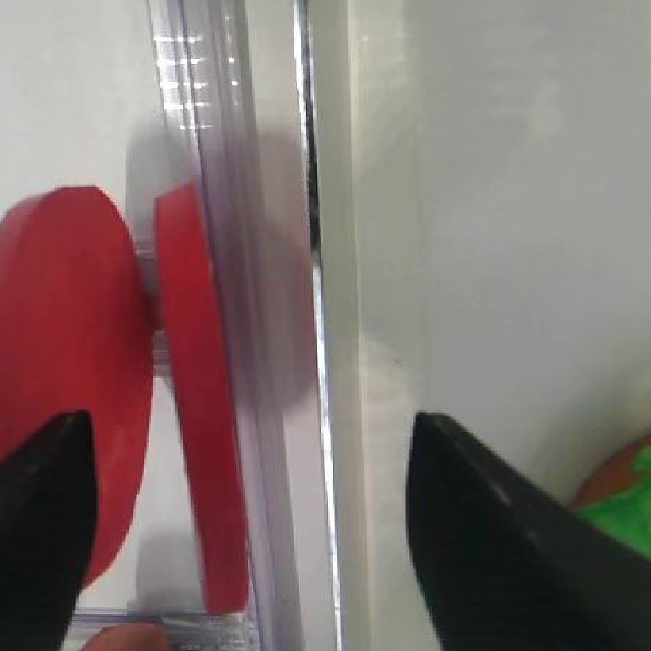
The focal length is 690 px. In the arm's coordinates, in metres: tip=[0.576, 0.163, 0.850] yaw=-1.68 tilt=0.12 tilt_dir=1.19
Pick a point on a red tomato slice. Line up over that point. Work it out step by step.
Red tomato slice: pixel (193, 324)
Where the gripper would land: (252, 439)
Error right in the picture ≈ -0.009 m
Error up in the picture ≈ 0.023 m
Picture right, in the arm's axes = (cos(yaw), sin(yaw)) = (cos(-1.68), sin(-1.68)) = (-0.109, -0.994)
Picture up, in the arm's axes = (-sin(yaw), cos(yaw)) = (0.994, -0.109)
Move = error right × picture right + error up × picture up = -0.009 × (-0.109, -0.994) + 0.023 × (0.994, -0.109) = (0.024, 0.006) m
Target = tip + move = (0.576, 0.163) + (0.024, 0.006) = (0.600, 0.169) m
Distance to move = √(0.024² + 0.006²) = 0.025 m
Lined up to begin with (within 0.02 m)? 0.025 ≥ 0.02, so no
